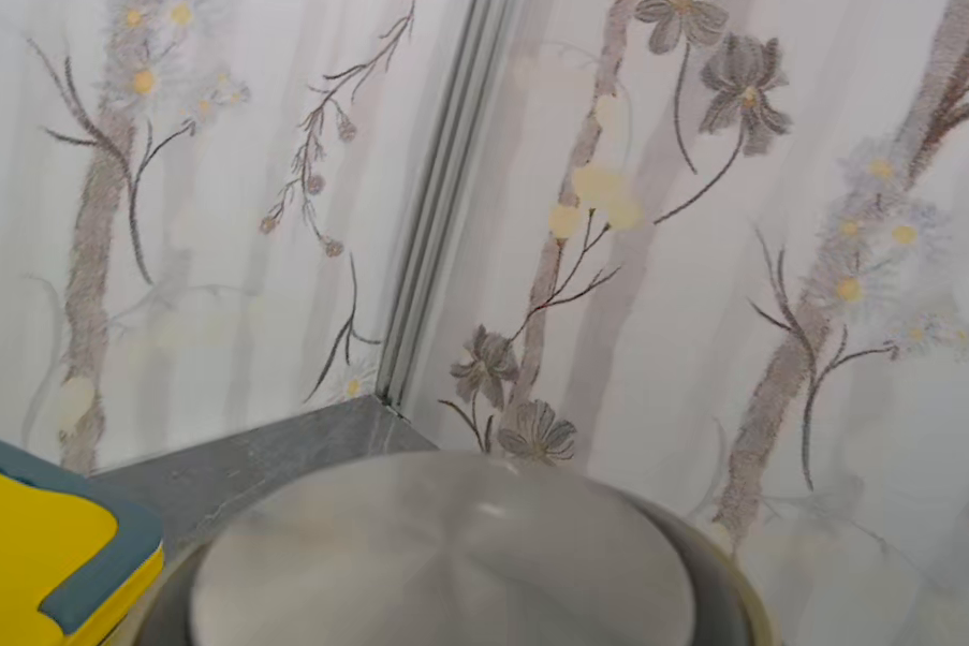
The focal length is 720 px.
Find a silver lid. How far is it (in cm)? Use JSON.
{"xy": [440, 607], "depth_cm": 7.2}
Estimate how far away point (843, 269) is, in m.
0.630
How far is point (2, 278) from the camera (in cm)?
53.6
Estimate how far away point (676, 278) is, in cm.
71.3
